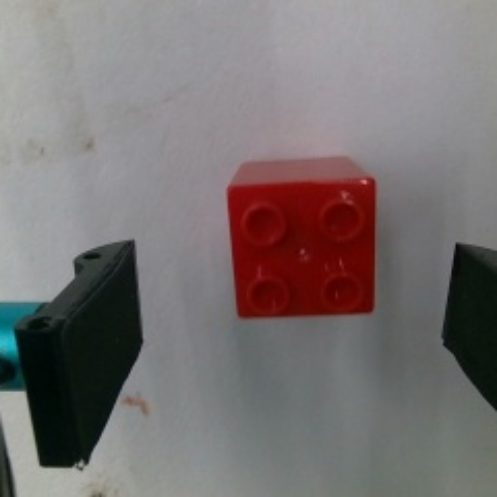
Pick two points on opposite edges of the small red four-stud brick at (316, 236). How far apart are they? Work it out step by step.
Actual span ≈ 3.0 cm
Endpoints: (231, 240), (374, 234)
Span in pixels = √((374 − 231)² + (240 − 234)²) = 143 px
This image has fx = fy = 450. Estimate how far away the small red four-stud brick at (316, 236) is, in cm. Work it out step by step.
Depth = focal length × actual span / span in pixels = 450 × 3.0 / 143 = 9.4 cm
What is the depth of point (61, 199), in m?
0.14
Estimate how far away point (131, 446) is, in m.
0.17
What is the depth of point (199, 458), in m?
0.17
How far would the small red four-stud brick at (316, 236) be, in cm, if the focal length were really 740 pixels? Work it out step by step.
Depth = focal length × actual span / span in pixels = 740 × 3.0 / 143 = 15.5 cm
